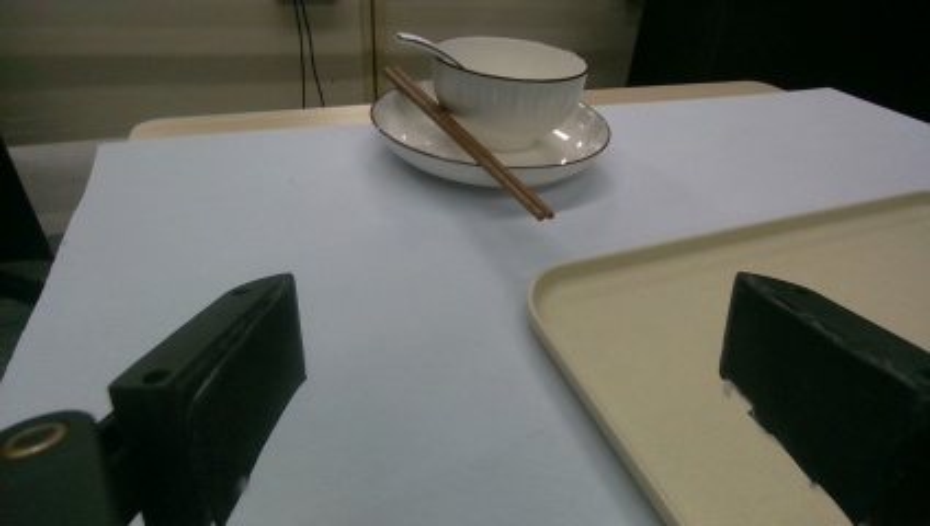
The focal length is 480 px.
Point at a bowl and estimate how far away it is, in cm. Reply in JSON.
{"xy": [512, 93], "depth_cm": 30.7}
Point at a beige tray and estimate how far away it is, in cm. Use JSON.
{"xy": [628, 310], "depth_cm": 24.1}
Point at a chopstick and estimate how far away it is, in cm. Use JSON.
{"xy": [404, 82], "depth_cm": 37.1}
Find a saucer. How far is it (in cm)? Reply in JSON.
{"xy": [398, 117], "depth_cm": 38.1}
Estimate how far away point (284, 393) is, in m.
0.09
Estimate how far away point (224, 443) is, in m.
0.07
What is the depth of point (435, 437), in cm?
18.3
